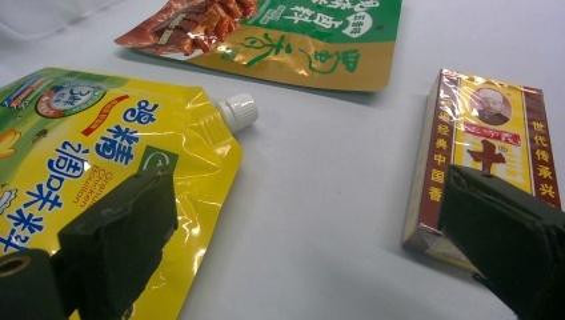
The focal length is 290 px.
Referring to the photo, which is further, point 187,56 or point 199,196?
point 187,56

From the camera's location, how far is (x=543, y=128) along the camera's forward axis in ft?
0.519

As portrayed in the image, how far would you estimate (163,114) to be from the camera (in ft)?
0.568

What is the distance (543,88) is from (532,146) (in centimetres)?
9.4

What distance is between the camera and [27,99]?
7.34 inches

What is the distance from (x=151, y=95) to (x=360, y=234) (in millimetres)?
153

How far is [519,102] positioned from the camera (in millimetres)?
171

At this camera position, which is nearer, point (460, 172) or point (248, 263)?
point (460, 172)

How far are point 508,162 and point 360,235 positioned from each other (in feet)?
0.272

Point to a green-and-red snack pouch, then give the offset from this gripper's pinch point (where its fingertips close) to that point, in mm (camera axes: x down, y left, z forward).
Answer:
[287,40], offset (-106, 5, 128)

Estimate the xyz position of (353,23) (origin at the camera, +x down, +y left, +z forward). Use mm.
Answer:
(-119, -63, 251)

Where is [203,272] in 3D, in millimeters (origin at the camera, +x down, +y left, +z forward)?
(55, 39, 142)

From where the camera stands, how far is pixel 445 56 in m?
0.234

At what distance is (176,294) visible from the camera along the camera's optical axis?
13.3cm

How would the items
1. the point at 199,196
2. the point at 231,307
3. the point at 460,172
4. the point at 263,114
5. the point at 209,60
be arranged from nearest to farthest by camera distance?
1. the point at 460,172
2. the point at 231,307
3. the point at 199,196
4. the point at 263,114
5. the point at 209,60

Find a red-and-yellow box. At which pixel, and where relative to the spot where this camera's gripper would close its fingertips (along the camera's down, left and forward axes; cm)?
(495, 140), offset (-1.7, -10.5, 4.1)

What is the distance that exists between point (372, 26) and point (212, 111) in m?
0.163

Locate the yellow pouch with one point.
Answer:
(85, 134)

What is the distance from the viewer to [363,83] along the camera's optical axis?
0.679 feet

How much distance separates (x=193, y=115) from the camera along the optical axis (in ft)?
0.574
